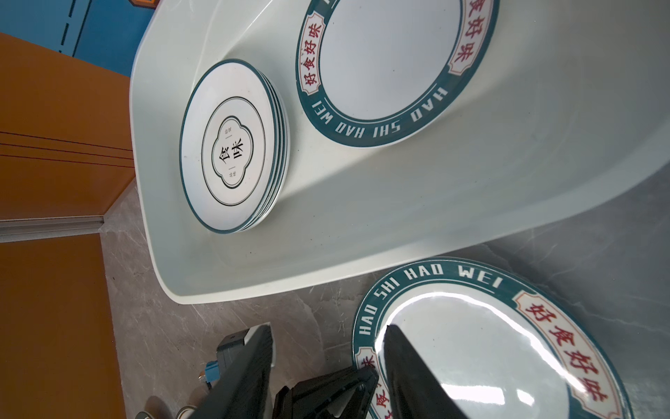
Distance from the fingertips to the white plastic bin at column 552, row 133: 0.194 meters.
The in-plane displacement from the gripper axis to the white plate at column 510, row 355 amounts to 0.139 meters to the right and 0.088 meters down.
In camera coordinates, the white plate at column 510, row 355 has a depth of 0.176 meters.
